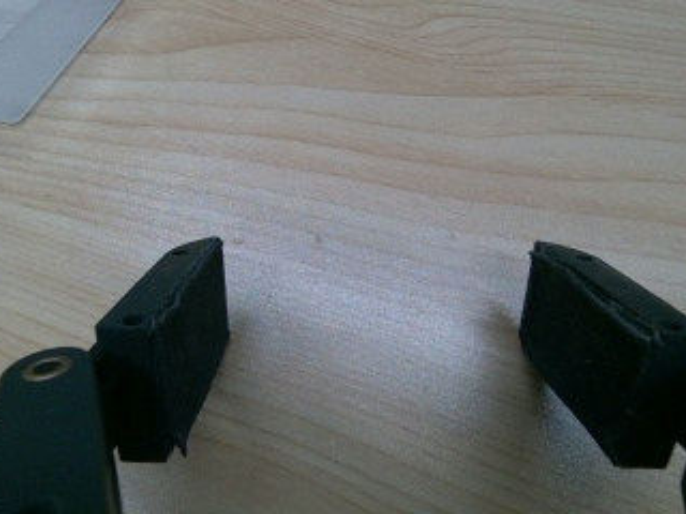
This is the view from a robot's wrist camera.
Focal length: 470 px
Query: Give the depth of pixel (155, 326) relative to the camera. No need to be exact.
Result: 6 centimeters.
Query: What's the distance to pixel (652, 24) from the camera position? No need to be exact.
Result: 16 centimeters.
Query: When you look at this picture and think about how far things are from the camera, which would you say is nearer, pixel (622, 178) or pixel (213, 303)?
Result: Pixel (213, 303).
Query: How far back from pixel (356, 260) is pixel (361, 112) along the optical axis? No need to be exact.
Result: 2 centimeters.
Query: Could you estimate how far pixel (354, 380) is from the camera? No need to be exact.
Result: 10 centimeters.
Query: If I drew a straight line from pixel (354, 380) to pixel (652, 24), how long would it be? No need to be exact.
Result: 16 centimeters.
